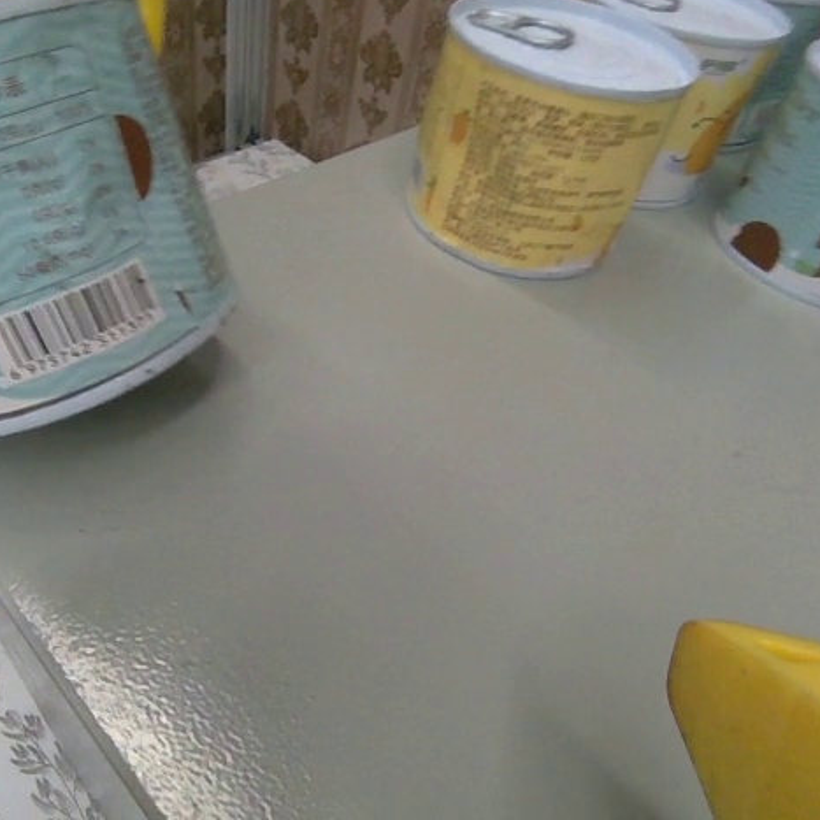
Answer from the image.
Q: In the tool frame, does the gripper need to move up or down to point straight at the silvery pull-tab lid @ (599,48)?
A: up
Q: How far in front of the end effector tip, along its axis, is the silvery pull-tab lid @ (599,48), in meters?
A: 0.161
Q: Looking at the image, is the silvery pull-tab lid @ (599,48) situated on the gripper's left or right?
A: right
